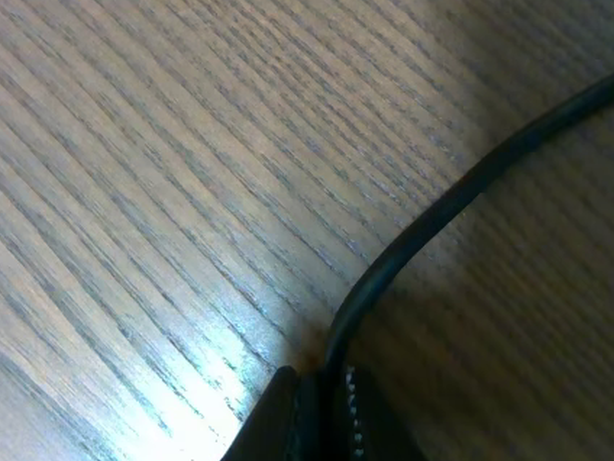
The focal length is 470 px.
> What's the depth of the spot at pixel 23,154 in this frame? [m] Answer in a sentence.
From where the picture was taken, the spot at pixel 23,154 is about 0.112 meters away.
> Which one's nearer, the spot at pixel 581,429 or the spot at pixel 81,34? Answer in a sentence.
Out of the spot at pixel 581,429 and the spot at pixel 81,34, closest to the camera is the spot at pixel 581,429.
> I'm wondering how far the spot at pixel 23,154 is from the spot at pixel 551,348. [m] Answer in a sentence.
The vector from the spot at pixel 551,348 to the spot at pixel 23,154 has a length of 0.124 meters.
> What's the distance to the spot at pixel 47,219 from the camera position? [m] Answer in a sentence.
The estimated depth of the spot at pixel 47,219 from the camera is 0.110 meters.
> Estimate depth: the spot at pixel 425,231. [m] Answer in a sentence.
The spot at pixel 425,231 appears at a camera distance of 0.096 meters.
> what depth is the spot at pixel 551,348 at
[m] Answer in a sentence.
The z-distance from the camera to the spot at pixel 551,348 is 0.091 meters.
